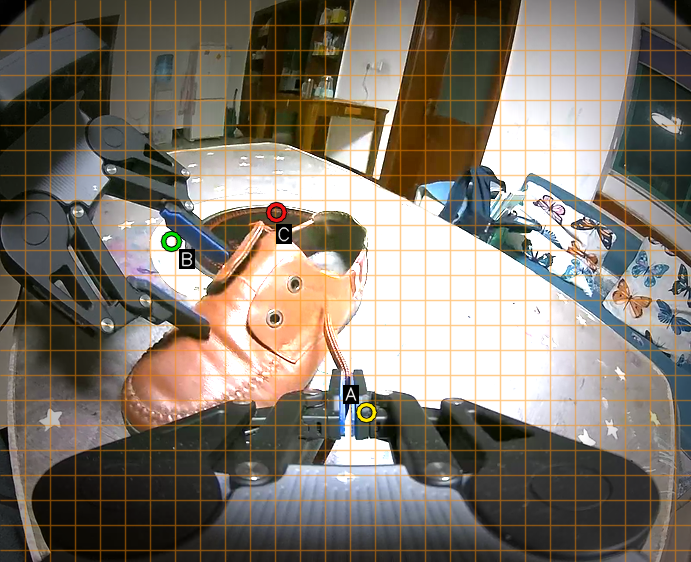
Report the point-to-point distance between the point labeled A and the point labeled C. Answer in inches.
17.3 in

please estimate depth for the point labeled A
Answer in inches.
3.9 in

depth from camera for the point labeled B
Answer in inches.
14.5 in

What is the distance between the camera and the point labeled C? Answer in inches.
19.1 in

